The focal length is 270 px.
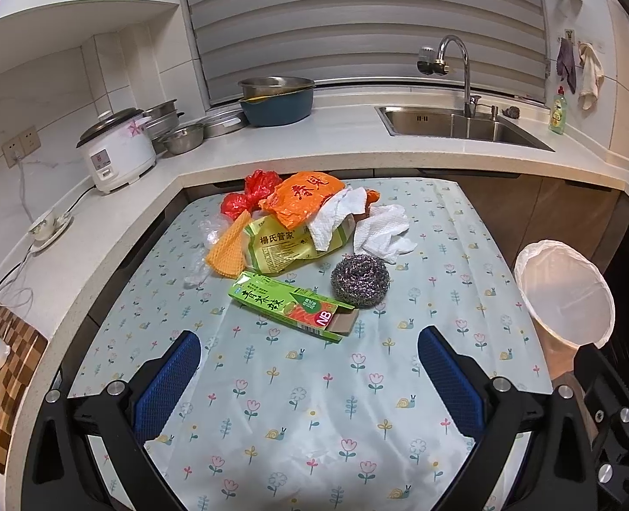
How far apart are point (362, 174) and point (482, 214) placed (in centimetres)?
36.2

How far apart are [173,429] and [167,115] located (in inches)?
40.52

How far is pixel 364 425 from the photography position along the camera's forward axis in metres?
0.221

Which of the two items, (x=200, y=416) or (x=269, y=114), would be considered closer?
(x=200, y=416)

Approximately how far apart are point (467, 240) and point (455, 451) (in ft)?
1.065

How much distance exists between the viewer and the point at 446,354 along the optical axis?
0.086 meters

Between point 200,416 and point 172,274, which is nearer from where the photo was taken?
point 200,416

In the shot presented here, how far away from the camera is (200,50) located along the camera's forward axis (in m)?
0.858

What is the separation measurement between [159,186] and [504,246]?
103.0 centimetres

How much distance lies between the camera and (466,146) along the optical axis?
1.799ft

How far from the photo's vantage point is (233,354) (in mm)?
304

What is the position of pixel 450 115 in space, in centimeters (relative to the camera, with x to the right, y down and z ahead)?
(55.2, -55.9, 86.3)

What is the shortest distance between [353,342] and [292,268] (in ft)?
0.517

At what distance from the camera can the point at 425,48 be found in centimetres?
61.9

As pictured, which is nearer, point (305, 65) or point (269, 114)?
point (269, 114)

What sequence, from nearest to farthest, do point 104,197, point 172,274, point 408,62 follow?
point 172,274, point 104,197, point 408,62

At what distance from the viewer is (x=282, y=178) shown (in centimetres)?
62.0

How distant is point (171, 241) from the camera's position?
529mm

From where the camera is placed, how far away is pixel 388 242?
1.268ft

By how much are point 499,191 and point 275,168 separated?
59.0 centimetres

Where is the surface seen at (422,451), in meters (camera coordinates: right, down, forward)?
(0.104, 0.187, 0.188)

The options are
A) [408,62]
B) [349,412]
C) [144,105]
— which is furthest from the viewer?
[144,105]

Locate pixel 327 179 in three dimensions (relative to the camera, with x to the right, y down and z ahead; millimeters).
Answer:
(20, -119, 410)
